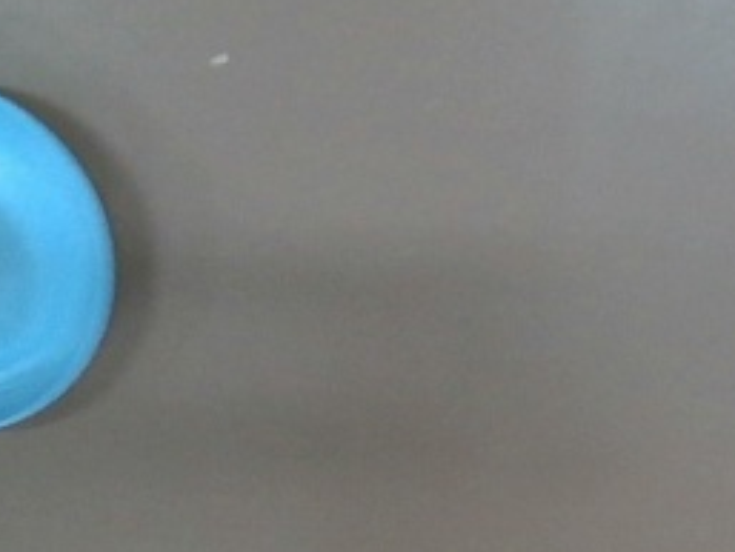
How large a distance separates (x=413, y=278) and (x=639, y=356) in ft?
0.440

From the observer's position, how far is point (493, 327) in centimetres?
62.1

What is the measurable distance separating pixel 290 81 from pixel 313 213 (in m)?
0.072

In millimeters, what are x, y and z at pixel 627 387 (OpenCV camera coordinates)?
(147, 63, 613)

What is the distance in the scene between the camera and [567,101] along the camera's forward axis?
594 mm

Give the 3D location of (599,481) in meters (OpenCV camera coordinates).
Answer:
(0.134, 0.119, 0.624)

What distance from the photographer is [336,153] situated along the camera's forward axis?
62.2cm

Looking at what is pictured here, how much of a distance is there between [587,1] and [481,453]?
10.15 inches

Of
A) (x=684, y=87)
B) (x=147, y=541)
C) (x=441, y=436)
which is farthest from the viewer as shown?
(x=147, y=541)

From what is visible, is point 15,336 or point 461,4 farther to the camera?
point 15,336

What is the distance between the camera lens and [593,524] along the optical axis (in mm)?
629

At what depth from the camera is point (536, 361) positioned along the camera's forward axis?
2.033 ft

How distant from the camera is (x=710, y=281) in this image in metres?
0.595

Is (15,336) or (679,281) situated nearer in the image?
(679,281)

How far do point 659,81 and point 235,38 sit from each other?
22.8cm

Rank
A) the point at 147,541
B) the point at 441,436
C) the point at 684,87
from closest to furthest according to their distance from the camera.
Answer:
the point at 684,87
the point at 441,436
the point at 147,541

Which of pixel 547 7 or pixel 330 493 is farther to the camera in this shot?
pixel 330 493

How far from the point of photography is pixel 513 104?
60.0cm

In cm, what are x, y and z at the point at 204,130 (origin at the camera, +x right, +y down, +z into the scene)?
(-8.6, -7.9, 63.3)

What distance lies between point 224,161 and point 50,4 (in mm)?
122

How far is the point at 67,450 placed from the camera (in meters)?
0.677

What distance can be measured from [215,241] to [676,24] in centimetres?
27.9

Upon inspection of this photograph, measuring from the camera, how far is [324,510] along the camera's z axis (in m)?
0.656
